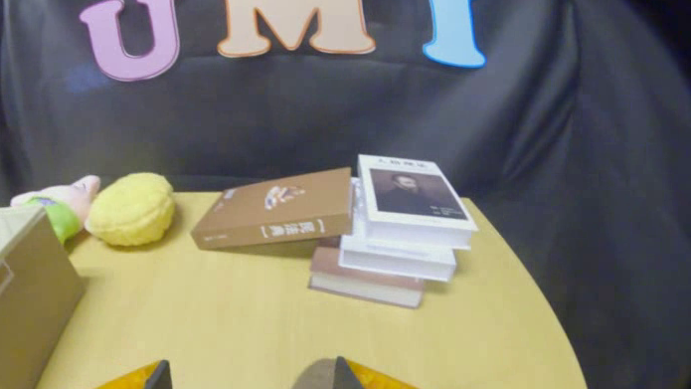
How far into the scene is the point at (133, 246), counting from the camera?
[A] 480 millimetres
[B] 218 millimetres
A

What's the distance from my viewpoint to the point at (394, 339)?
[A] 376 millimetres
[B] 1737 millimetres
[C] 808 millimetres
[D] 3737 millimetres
A

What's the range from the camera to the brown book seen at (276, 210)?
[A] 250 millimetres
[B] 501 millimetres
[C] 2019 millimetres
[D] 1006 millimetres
B

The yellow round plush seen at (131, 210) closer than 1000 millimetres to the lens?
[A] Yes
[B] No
A

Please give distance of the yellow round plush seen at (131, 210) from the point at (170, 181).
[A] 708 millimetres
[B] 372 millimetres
B

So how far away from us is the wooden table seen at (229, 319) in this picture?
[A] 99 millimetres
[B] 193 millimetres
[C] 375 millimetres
C

